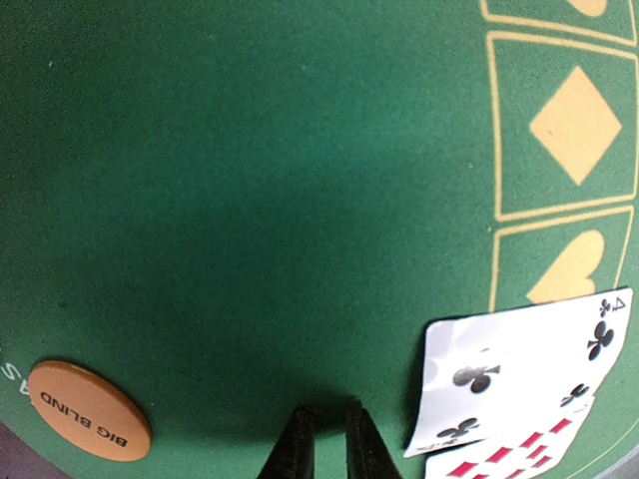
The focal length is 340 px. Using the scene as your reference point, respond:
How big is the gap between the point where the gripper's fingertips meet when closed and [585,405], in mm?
115

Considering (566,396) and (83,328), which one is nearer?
(83,328)

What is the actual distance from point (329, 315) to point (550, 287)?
0.063m

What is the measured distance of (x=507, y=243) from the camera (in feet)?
0.243

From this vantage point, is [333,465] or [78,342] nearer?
[78,342]

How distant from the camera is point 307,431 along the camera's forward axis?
0.077 metres

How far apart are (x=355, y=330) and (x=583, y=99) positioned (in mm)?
82

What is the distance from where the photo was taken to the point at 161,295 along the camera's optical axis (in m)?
0.071

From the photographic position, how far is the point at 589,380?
0.095 meters

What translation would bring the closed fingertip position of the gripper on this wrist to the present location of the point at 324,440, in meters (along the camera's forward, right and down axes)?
(0.003, -0.002, 0.009)

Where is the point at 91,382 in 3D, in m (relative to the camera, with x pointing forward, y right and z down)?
(0.077, -0.071, 0.040)

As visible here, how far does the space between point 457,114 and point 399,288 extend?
4.1cm

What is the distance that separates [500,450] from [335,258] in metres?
0.112

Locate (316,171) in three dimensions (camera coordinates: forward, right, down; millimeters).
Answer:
(64, -3, -15)

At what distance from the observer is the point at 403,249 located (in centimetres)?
7.2

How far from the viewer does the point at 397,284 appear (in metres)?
0.075

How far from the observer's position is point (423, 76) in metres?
0.058

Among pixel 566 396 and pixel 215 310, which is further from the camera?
pixel 566 396

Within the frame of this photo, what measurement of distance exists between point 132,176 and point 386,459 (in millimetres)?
81

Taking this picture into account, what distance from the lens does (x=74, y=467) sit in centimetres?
10.1

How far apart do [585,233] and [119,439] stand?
0.161 metres

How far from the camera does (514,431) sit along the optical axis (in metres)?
0.104

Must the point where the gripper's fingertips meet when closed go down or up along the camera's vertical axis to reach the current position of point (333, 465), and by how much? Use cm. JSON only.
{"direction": "down", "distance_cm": 2.5}

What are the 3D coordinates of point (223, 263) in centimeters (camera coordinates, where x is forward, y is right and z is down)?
(7.0, -2.3, 0.3)

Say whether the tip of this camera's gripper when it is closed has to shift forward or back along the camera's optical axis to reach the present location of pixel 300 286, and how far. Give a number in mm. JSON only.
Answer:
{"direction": "back", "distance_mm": 20}
